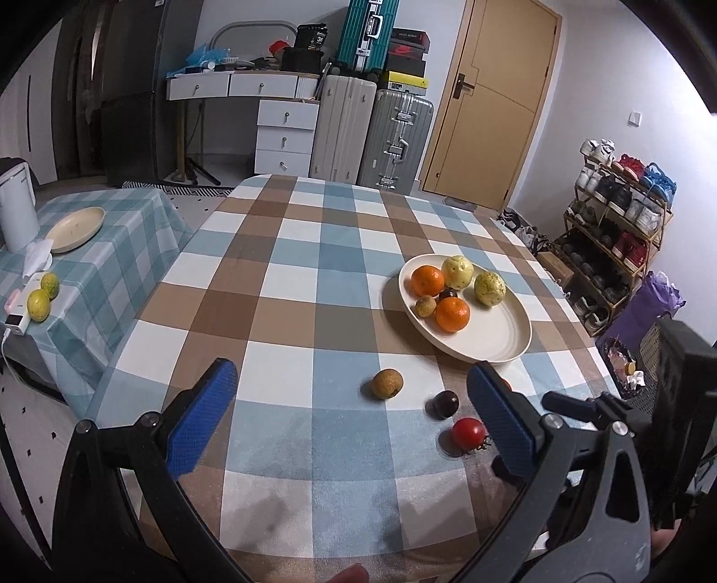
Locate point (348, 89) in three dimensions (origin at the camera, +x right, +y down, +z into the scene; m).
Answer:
(-0.011, -1.072, 1.273)

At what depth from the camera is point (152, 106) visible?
111.9 centimetres

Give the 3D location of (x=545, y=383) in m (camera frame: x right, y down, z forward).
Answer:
(0.253, 0.132, 0.274)

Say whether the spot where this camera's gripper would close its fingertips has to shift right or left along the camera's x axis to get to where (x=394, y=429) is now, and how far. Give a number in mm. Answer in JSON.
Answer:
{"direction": "right", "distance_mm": 38}

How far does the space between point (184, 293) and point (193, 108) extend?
6.869 ft

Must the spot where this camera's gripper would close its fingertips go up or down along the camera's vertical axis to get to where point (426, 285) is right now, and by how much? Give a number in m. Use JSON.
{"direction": "up", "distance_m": 0.030}

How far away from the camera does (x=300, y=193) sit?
0.550 m

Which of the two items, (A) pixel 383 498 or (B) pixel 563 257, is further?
(B) pixel 563 257

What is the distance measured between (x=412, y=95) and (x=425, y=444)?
1.695m

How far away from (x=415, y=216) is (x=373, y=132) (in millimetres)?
1145

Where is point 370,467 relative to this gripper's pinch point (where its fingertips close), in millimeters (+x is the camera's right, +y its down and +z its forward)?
(16, 112, 51)

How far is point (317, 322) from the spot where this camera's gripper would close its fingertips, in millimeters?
165

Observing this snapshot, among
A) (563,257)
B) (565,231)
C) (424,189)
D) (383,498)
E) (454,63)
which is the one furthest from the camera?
(424,189)

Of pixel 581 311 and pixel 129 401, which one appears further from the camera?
pixel 581 311

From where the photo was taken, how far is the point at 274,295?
1.012 ft

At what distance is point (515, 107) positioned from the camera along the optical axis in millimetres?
1725

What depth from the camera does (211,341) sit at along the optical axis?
24.2cm

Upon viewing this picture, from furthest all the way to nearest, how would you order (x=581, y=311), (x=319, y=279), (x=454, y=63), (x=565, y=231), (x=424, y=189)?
(x=424, y=189)
(x=565, y=231)
(x=454, y=63)
(x=581, y=311)
(x=319, y=279)

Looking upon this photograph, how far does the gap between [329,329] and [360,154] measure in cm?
150.0

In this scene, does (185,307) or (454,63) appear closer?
(185,307)

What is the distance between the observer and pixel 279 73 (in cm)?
119.3

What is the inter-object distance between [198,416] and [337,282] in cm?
28.3

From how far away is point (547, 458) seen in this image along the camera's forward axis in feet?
0.155

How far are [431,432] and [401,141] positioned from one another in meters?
1.607

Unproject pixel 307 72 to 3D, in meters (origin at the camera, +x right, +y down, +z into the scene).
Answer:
(-0.253, -1.212, 1.250)

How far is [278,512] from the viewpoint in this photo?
13.9cm

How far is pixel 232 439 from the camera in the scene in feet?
0.578
